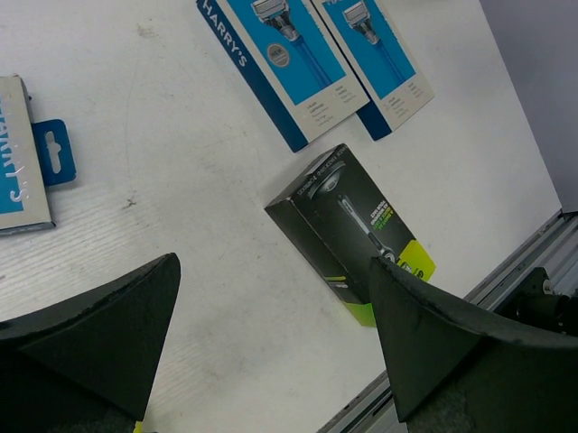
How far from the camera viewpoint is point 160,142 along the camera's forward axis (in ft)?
1.099

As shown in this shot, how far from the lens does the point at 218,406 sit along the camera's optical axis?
12.75 inches

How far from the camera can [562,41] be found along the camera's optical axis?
635 millimetres

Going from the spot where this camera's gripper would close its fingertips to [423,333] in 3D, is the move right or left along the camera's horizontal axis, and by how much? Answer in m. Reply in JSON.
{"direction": "right", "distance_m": 0.040}

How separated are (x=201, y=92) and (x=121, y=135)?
9.3cm

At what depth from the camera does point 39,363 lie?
65mm

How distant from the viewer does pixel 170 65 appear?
35.1 centimetres

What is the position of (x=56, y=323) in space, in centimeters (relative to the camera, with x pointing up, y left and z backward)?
(-2.2, 5.0, -7.6)

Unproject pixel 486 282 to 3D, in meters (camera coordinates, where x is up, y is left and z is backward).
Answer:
(-0.094, -0.302, -0.534)

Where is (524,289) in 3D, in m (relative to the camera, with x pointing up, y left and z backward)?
(-0.109, -0.377, -0.559)

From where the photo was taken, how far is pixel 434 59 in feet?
1.815

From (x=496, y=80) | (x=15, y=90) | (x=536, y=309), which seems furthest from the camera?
(x=496, y=80)

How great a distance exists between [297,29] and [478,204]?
14.92 inches

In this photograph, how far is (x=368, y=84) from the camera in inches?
16.92

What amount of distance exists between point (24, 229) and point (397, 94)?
1.383 feet

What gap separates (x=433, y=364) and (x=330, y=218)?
0.866 feet

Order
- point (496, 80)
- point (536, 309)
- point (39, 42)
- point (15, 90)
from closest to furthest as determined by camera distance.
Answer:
1. point (15, 90)
2. point (39, 42)
3. point (536, 309)
4. point (496, 80)

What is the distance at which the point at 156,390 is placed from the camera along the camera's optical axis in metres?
0.302

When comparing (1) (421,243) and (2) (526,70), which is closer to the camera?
(1) (421,243)

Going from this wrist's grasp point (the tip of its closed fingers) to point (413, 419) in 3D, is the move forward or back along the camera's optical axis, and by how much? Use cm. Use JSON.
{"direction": "back", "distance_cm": 5.0}

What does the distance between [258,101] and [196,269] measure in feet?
0.638

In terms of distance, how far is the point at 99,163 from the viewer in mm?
308

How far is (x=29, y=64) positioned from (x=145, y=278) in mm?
289

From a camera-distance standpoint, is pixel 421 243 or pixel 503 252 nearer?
pixel 421 243

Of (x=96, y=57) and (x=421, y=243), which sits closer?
(x=96, y=57)

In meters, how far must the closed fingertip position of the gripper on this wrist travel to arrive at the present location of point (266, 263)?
0.221

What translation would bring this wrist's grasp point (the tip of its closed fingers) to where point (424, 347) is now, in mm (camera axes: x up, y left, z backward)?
(-16, -40, 59)
